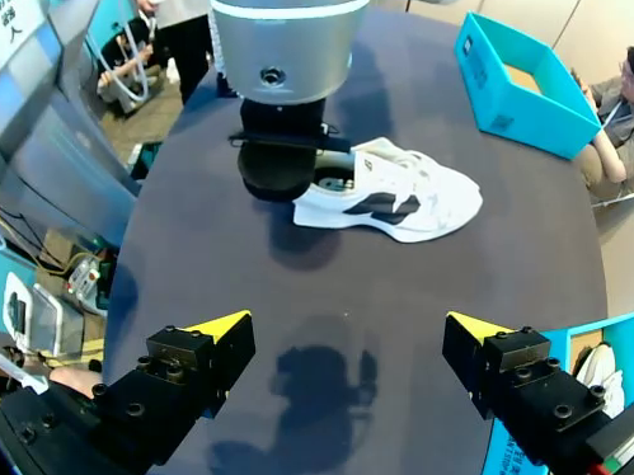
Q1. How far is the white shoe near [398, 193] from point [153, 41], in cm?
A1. 243.8 centimeters

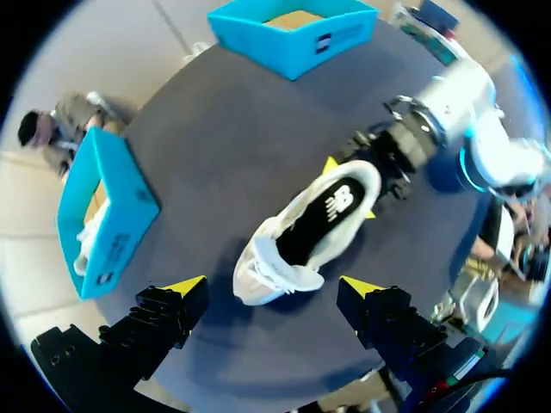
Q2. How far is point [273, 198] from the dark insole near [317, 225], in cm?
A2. 9.5 centimeters

